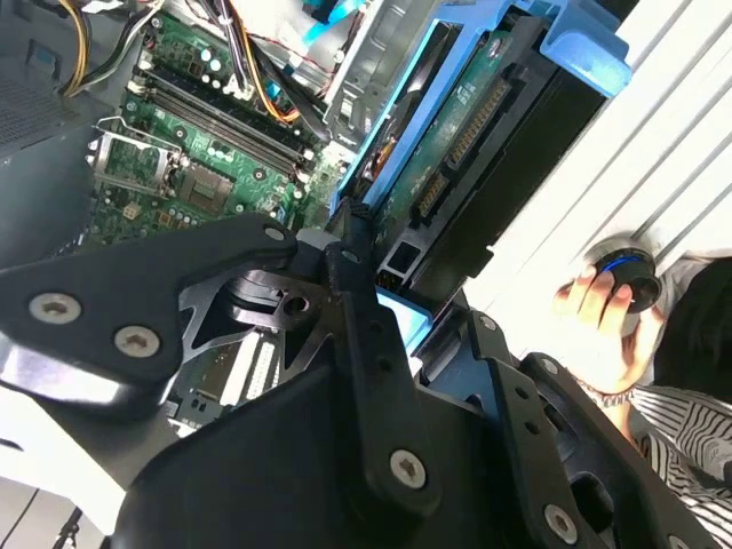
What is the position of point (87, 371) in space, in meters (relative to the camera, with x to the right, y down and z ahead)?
(-0.037, 0.013, 0.061)

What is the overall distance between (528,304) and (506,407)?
1.444 ft

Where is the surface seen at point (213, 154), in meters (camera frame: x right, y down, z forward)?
(-0.132, -0.103, 0.398)

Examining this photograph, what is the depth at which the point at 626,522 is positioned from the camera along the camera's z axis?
8.2 centimetres

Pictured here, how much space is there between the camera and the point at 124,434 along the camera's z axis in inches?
2.53

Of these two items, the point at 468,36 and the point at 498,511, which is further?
the point at 468,36

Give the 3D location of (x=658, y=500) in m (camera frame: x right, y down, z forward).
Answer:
(0.054, 0.042, 0.083)

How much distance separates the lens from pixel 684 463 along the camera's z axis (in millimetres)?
686

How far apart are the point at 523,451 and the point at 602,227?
435 mm

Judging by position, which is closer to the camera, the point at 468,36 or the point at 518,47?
the point at 518,47

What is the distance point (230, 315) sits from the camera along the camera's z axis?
105mm

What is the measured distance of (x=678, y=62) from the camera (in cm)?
37.2

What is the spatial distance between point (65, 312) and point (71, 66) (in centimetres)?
40.5

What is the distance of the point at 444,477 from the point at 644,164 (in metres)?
0.444

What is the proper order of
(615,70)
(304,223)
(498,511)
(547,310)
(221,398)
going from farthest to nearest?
(547,310) → (304,223) → (221,398) → (615,70) → (498,511)

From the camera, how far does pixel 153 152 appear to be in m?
0.397

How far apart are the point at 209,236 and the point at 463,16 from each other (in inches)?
4.16

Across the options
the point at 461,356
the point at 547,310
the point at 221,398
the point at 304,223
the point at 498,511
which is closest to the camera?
the point at 498,511

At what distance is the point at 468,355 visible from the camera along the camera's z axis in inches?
4.51

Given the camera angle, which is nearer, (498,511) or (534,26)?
(498,511)

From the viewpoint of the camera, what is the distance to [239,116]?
1.207ft

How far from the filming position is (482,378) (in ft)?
0.331

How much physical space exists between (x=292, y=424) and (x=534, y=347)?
1.666 ft
